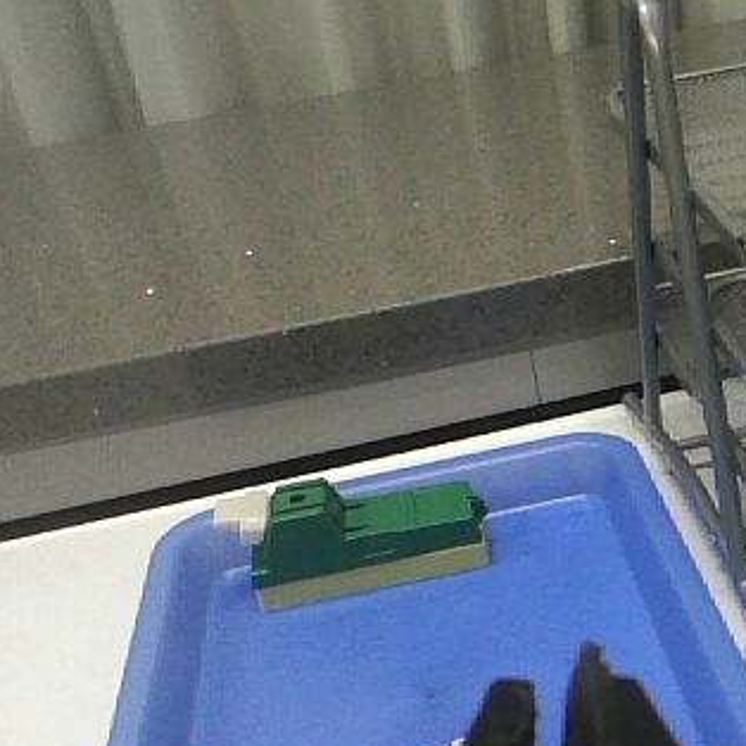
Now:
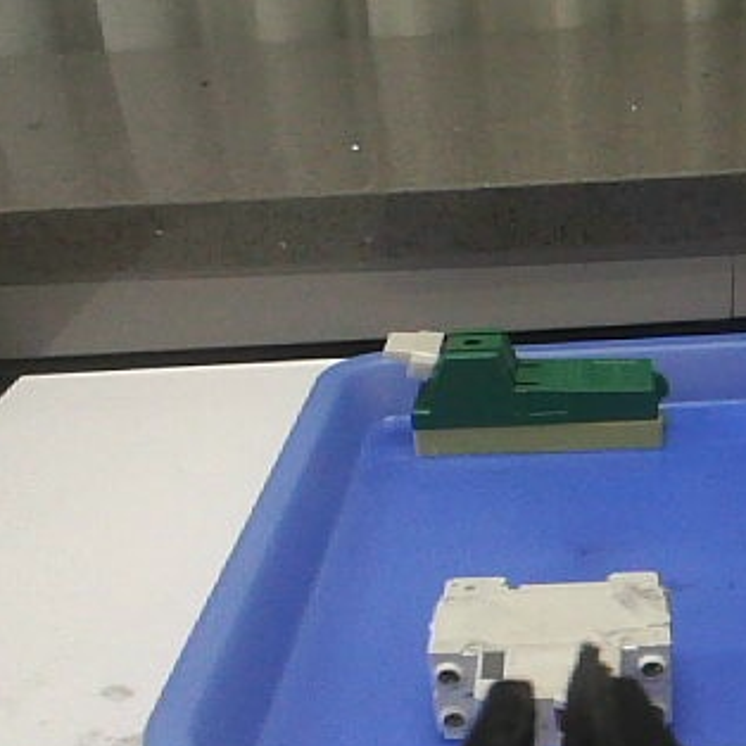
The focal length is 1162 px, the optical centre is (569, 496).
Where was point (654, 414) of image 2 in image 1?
[477, 537]
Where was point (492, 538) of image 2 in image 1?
[345, 693]
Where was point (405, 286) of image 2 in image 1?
[224, 428]
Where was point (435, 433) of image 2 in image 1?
[277, 589]
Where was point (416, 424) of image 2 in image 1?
[257, 582]
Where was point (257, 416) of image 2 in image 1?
[98, 590]
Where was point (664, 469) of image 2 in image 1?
[494, 588]
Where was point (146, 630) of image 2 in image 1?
out of view
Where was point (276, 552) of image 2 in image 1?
out of view
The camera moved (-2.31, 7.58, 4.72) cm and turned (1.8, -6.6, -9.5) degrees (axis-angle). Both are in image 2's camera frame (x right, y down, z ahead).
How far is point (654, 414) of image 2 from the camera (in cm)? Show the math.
Same point in image 1: (477, 537)
Lens distortion: small
Without the rotation = (477, 537) rotated by (-1.8, 6.6, 9.5) degrees = (602, 569)
Shift in y = 569 - 414 = 155 px
Pixels from centre = 569 - 496 = 73 px
Depth = (focal length · move down - pixels from centre · move ahead) / shift = (1162 · 7.58 - 73 · 4.72) / 155 = (8807.96 - 344.56) / 155 = 8463.4 / 155 = 54.6 cm
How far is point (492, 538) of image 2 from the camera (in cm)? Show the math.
Same point in image 1: (345, 693)
Lens distortion: small
Without the rotation = (345, 693) rotated by (-1.8, 6.6, 9.5) degrees = (448, 699)
Shift in y = 699 - 538 = 161 px
Pixels from centre = 699 - 496 = 203 px
Depth = (focal length · move down - pixels from centre · move ahead) / shift = (1162 · 7.58 - 203 · 4.72) / 161 = (8807.96 - 958.16) / 161 = 7849.8 / 161 = 48.8 cm
